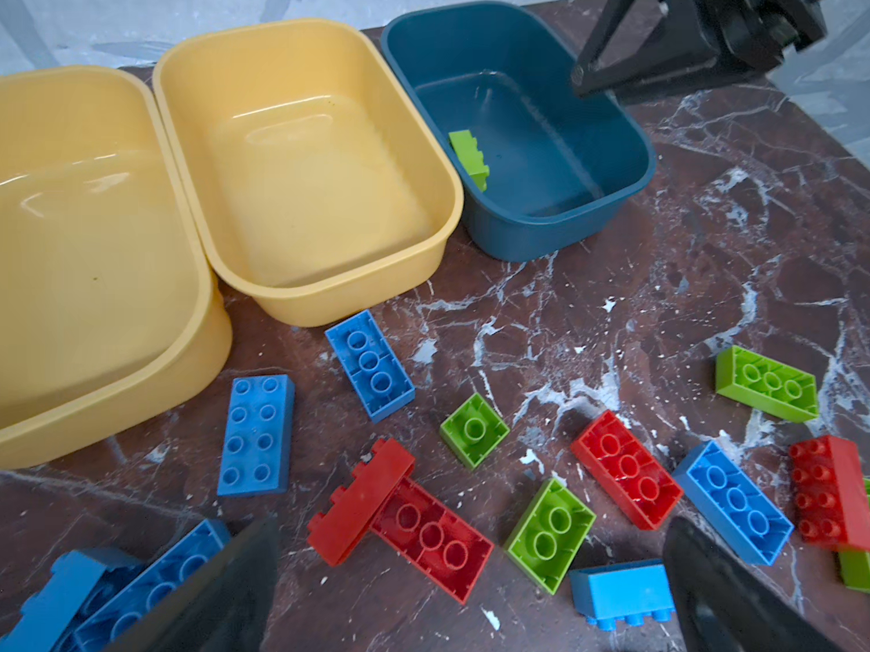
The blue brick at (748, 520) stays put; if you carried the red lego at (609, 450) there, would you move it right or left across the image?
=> right
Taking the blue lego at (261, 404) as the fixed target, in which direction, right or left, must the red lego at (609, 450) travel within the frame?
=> left
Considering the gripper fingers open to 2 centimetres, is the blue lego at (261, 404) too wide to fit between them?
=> yes
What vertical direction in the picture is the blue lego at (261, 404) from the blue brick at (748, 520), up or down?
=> up
